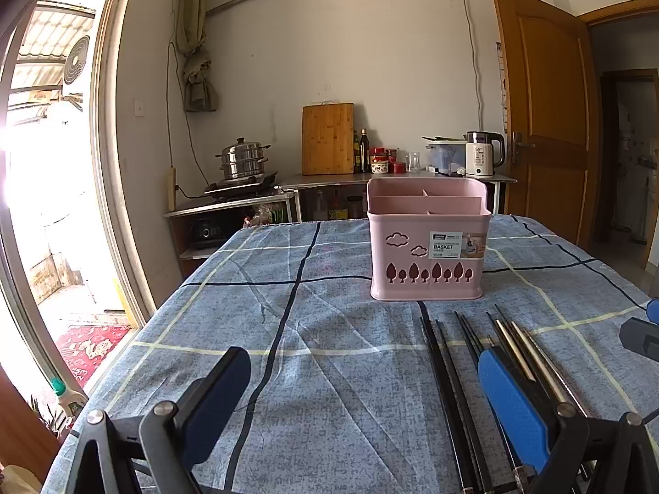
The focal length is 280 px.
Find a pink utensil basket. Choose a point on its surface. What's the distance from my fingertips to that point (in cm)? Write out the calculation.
Where the fingertips would meet: pixel (362, 342), depth: about 13.1 cm
Pink utensil basket: pixel (429, 227), depth: about 31.3 cm
Ahead = object depth - fingertip depth = 31.3 - 13.1 = 18.2 cm
Right of the fingertips: about 7.6 cm
Down from the fingertips: about -8.2 cm
Distance = sqrt(ahead^2 + right^2 + down^2) = sqrt(18.2^2 + 7.6^2 + (-8.2)^2) = 21.4 cm
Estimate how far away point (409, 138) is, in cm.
159.2
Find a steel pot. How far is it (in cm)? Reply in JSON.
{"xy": [243, 160], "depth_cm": 129.7}
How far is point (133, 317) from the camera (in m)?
1.121
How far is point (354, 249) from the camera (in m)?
0.501
